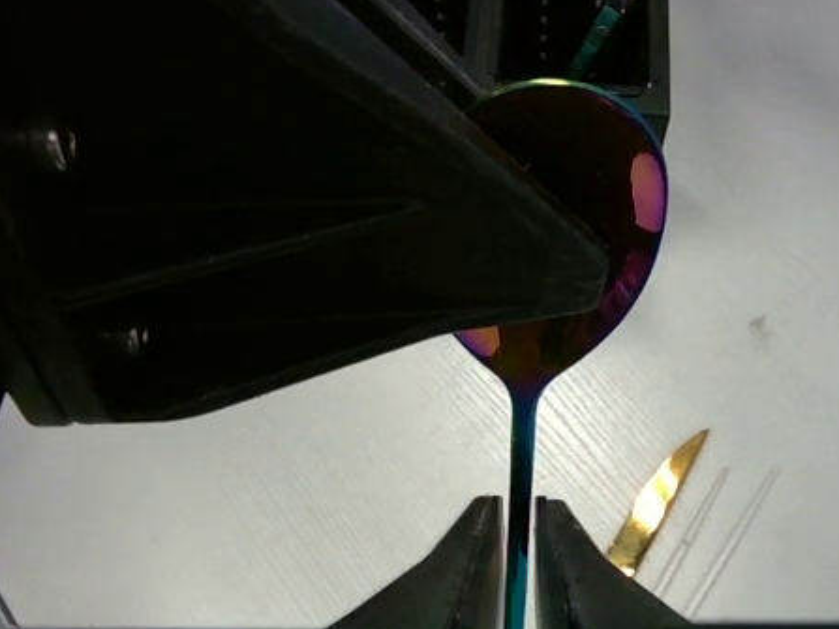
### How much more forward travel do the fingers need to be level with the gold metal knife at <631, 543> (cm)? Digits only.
13.1

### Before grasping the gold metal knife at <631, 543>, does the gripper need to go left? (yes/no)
no

